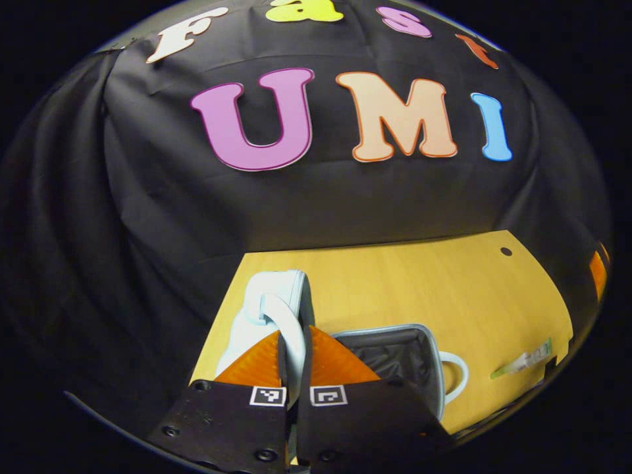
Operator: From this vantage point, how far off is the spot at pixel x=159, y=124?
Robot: About 266 millimetres from the camera.
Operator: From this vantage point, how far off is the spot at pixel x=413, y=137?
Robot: About 309 millimetres from the camera.
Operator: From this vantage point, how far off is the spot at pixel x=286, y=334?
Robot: About 118 millimetres from the camera.
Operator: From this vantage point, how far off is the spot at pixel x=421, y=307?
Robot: About 346 millimetres from the camera.
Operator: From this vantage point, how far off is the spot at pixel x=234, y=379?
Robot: About 73 millimetres from the camera.
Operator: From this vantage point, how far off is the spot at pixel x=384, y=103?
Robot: About 267 millimetres from the camera.
